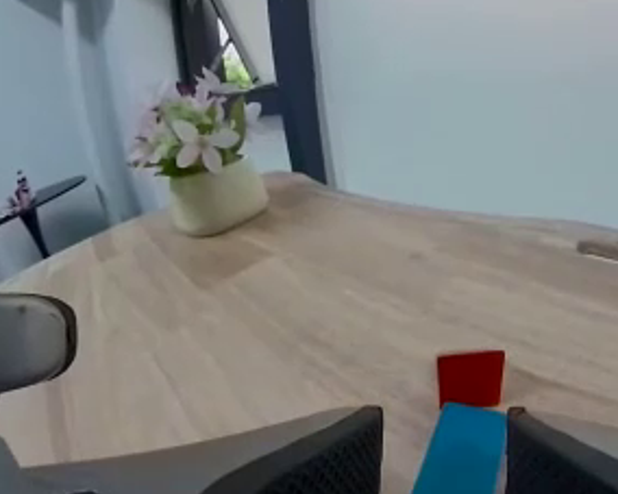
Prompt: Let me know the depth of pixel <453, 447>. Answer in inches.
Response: 4.4 in

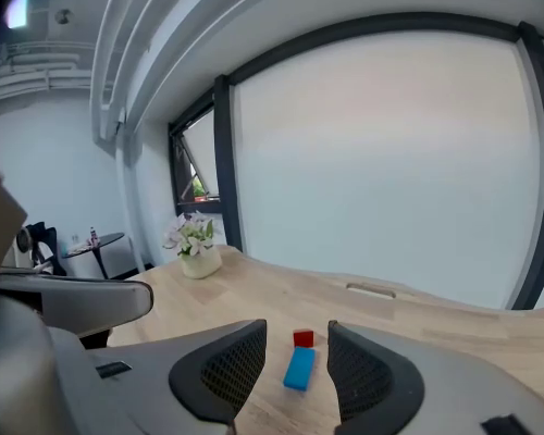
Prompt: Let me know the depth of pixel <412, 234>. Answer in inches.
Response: 19.9 in

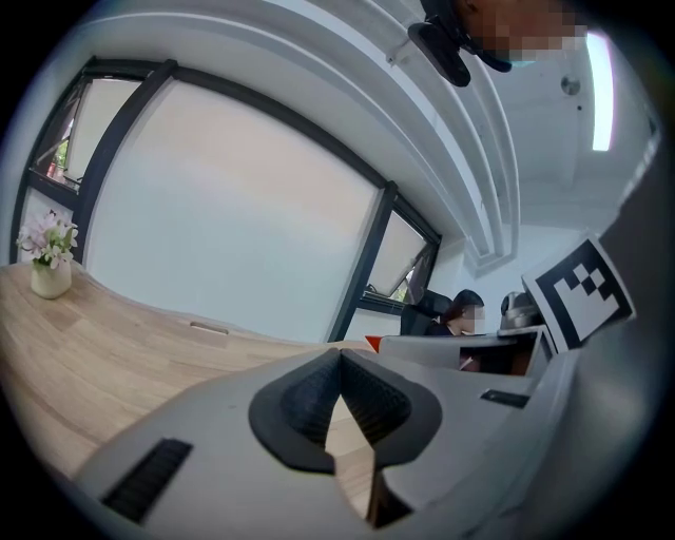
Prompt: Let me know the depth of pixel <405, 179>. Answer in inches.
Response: 37.9 in

